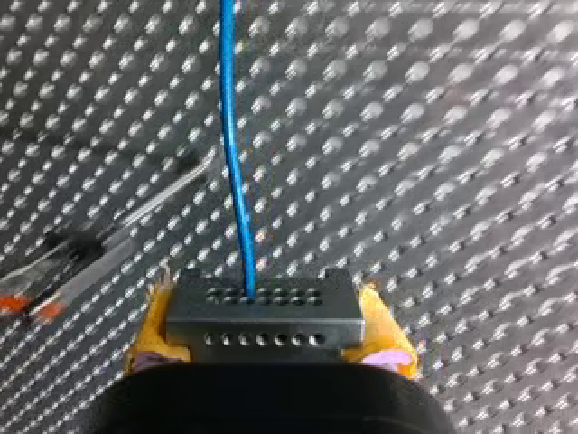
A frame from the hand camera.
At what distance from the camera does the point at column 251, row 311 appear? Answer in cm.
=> It's roughly 11.3 cm from the lens.
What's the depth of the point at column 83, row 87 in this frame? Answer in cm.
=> The point at column 83, row 87 sits about 32.5 cm away.
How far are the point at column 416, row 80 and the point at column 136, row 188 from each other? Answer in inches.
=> Roughly 7.1 in in a straight line.
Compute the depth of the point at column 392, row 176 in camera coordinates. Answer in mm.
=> Maybe 295 mm.
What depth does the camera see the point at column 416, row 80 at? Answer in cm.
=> Around 27.2 cm.
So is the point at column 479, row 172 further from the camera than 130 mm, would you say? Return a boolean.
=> True
